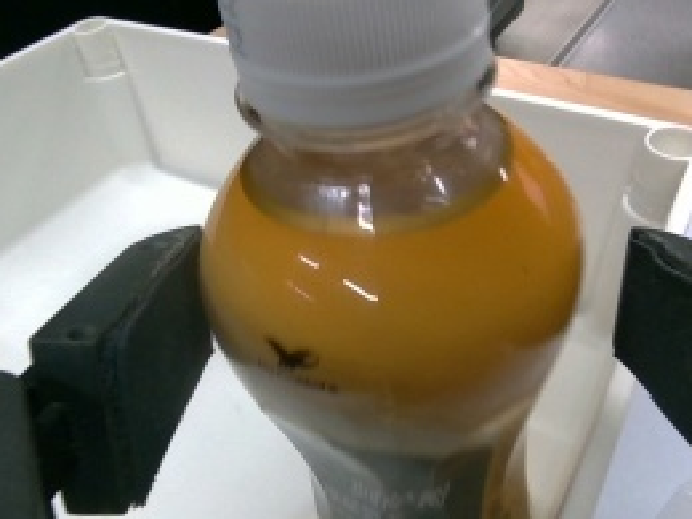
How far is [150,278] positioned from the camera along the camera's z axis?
0.081m

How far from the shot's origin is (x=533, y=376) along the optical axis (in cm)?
7.2

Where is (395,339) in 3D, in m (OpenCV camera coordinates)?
(0.005, 0.009, 0.063)

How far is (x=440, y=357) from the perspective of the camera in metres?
0.063

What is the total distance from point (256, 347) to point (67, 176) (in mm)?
285

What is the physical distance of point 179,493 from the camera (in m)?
0.197

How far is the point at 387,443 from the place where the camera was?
2.82 inches

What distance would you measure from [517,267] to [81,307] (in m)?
0.054

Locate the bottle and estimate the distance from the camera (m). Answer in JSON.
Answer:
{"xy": [392, 286], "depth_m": 0.063}

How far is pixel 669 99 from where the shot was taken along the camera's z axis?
353 mm

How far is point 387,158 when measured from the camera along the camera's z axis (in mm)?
64

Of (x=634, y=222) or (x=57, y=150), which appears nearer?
(x=634, y=222)

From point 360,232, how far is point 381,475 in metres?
0.037

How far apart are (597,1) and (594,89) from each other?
2000 mm

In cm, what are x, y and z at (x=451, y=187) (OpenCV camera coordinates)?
(1.2, -0.8, 6.5)

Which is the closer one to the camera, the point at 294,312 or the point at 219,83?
the point at 294,312

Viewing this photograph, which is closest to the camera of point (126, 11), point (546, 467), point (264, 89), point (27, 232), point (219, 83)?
point (264, 89)

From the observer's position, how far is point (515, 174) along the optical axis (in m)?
0.069
